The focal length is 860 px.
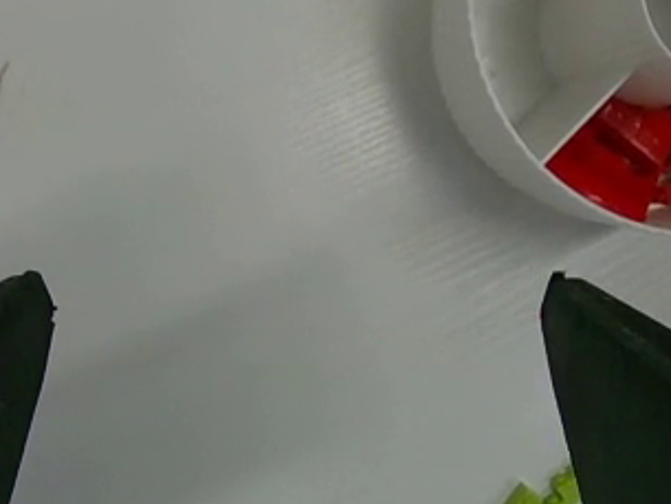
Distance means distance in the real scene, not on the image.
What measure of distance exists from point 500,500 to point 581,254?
10.9cm

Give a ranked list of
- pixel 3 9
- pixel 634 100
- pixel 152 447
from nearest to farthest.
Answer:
pixel 634 100 → pixel 3 9 → pixel 152 447

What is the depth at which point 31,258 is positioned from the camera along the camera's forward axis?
345 millimetres

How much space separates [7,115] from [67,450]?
13.7 cm

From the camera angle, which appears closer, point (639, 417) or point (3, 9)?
point (639, 417)

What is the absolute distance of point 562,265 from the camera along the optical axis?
0.362m

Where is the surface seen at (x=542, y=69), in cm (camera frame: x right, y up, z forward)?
(8.0, 7.1, 33.0)

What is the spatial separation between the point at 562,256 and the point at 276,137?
0.129 metres

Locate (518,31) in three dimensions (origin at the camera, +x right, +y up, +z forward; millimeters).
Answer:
(72, 87, 335)

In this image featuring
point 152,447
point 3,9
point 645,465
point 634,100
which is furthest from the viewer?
point 152,447

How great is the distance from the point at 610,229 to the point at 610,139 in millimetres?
69

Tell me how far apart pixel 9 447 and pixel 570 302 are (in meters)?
0.090

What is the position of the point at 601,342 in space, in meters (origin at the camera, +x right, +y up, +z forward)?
(0.037, -0.012, 0.120)

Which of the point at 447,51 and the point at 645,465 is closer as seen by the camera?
the point at 645,465

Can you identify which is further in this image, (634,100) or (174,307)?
(174,307)

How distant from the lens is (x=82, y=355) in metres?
0.350

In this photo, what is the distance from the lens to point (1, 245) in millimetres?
344

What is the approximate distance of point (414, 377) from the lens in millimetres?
362

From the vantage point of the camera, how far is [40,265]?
1.134 feet

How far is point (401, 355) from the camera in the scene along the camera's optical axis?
0.360 m

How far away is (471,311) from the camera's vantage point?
0.361m

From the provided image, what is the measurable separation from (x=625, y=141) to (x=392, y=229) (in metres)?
0.100

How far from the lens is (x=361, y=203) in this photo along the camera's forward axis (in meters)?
0.353
